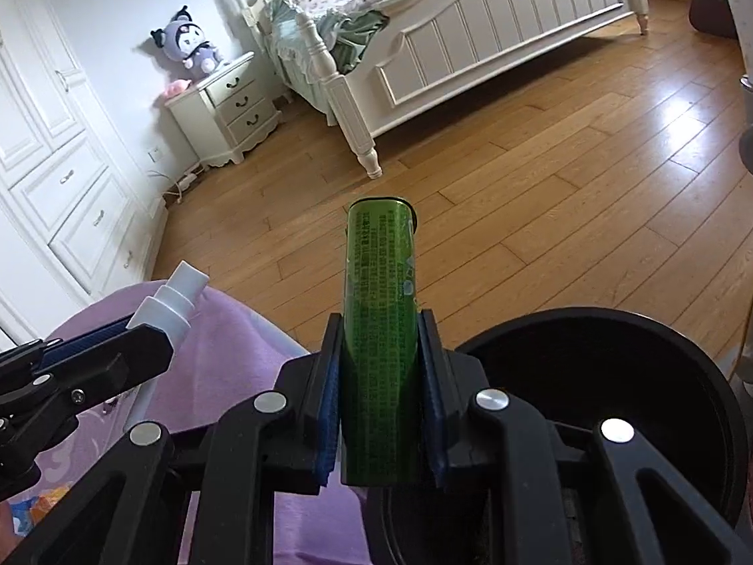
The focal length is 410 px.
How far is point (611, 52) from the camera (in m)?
1.760
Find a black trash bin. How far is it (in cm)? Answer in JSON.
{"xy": [689, 420], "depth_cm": 23.0}
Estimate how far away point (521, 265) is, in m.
0.955
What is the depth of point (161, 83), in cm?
248.7
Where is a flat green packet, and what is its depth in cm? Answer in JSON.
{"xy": [380, 306], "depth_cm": 10.6}
